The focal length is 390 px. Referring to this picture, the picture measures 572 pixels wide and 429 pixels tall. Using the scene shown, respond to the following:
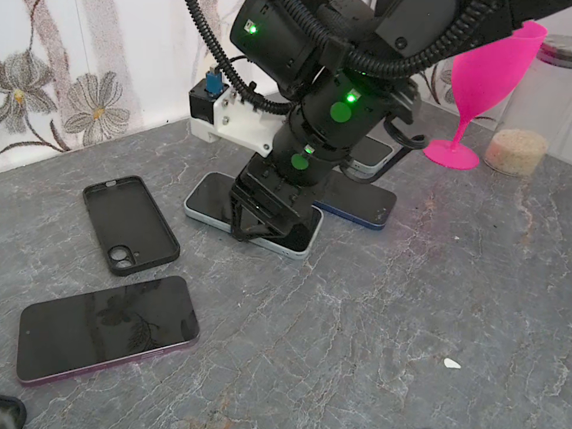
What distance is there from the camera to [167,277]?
0.36 meters

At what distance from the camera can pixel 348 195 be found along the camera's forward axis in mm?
500

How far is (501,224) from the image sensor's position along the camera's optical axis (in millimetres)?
511

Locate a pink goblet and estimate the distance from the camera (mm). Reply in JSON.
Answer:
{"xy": [491, 77], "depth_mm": 526}

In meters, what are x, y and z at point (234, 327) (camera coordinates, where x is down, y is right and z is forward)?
(0.093, -0.047, 0.344)

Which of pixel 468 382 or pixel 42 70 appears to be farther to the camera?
pixel 42 70

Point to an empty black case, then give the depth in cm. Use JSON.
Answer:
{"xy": [130, 224], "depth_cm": 41.4}

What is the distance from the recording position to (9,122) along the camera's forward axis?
0.47 meters

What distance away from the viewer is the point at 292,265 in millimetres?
411

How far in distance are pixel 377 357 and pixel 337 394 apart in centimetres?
5.1

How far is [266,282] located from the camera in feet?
1.27

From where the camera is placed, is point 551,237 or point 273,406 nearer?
point 273,406

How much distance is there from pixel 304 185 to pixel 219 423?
194 mm

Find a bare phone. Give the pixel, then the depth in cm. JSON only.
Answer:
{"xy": [106, 327], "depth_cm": 31.0}

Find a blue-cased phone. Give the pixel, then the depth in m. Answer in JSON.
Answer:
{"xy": [359, 204], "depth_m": 0.492}

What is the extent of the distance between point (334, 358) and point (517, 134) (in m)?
0.43

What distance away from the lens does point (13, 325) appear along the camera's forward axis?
1.000ft

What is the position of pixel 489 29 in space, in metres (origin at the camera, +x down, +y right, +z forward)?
(-0.094, 0.107, 0.241)

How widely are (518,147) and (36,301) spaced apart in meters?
0.61

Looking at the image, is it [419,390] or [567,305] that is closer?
[419,390]

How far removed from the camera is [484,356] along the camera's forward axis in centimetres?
36.7
